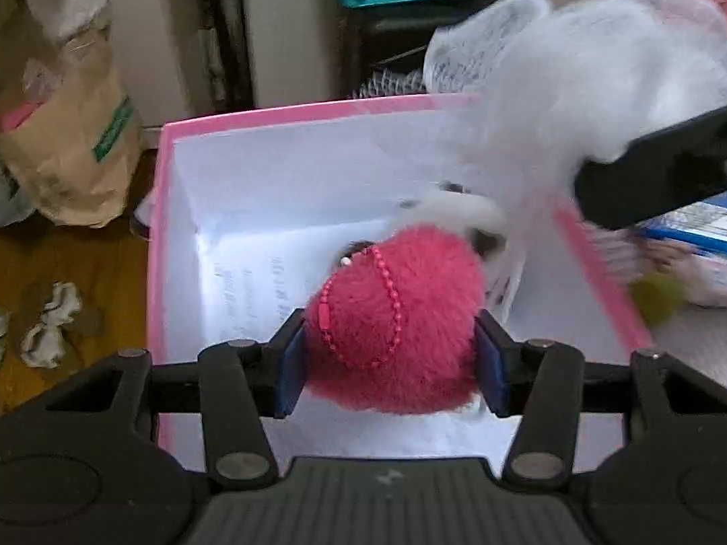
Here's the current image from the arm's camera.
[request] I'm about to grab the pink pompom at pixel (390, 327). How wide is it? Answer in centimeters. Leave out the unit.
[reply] 4.8
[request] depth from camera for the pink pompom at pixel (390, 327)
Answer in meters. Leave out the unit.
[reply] 0.132
